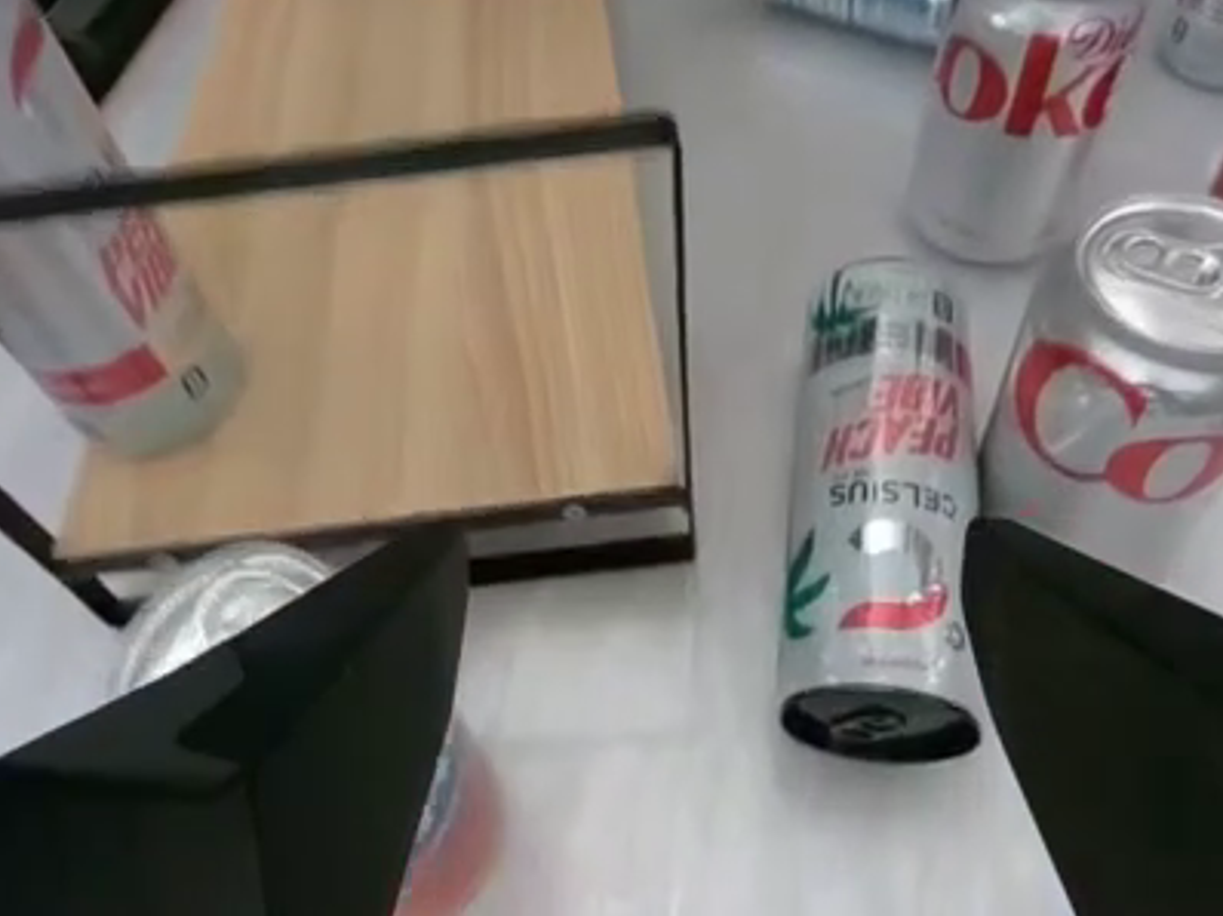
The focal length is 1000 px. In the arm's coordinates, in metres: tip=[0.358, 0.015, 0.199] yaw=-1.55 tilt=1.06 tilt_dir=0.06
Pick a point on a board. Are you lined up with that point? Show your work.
Board: at (394, 253)
Spot straight below the gripper: below the picture
Error right in the picture ≈ -0.104 m
Error up in the picture ≈ 0.223 m
Picture right, in the arm's axes = (cos(yaw), sin(yaw)) = (cos(-1.55), sin(-1.55)) = (0.021, -1.000)
Picture up, in the arm's axes = (-sin(yaw), cos(yaw)) = (1.000, 0.021)
Move = error right × picture right + error up × picture up = -0.104 × (0.021, -1.000) + 0.223 × (1.000, 0.021) = (0.221, 0.109) m
Goal = tip + move = (0.358, 0.015) + (0.221, 0.109) = (0.579, 0.124) m
Length of the move = √(0.221² + 0.109²) = 0.246 m
Lined up (within 0.02 m)? 0.246 ≥ 0.02, so no
